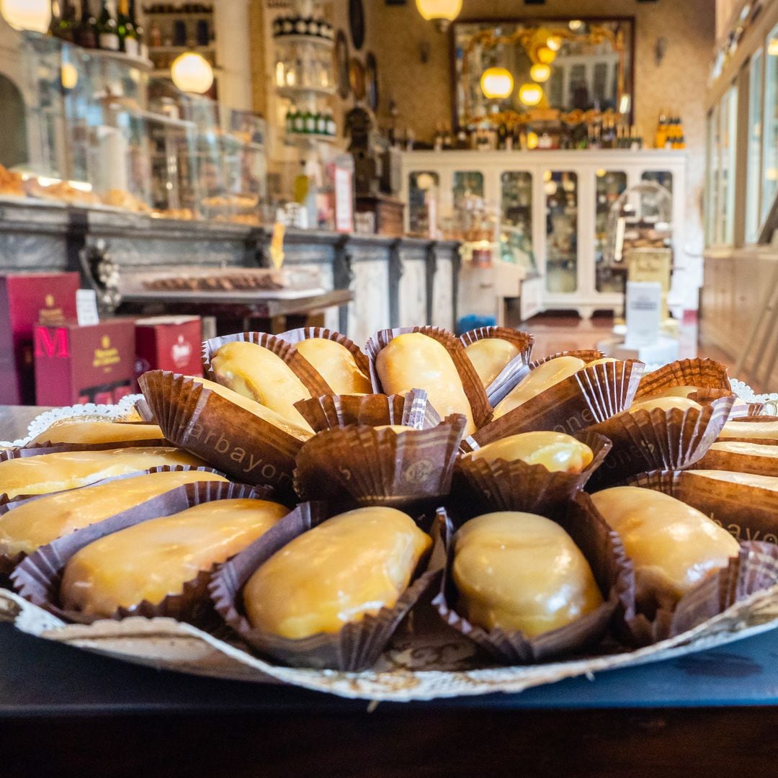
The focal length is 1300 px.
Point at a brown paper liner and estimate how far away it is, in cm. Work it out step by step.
Pixel: (62, 550)
Opposite edges: (20, 593), (265, 498)
Size in pixels = sqrt((265 - 20)**2 + (593 - 498)**2) = 263 px
True size ~ 9.3 cm
Depth = focal length * true size / size in pixels = 1300 * 9.3 / 263 = 46.0 cm
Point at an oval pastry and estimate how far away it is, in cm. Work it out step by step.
Pixel: (161, 555)
Opposite edges: (60, 596), (281, 505)
Size in pixels = sqrt((281 - 60)**2 + (596 - 505)**2) = 239 px
True size ~ 8.4 cm
Depth = focal length * true size / size in pixels = 1300 * 8.4 / 239 = 45.7 cm
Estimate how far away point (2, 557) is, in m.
0.46
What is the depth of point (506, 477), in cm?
47.2
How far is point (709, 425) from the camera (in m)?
0.48
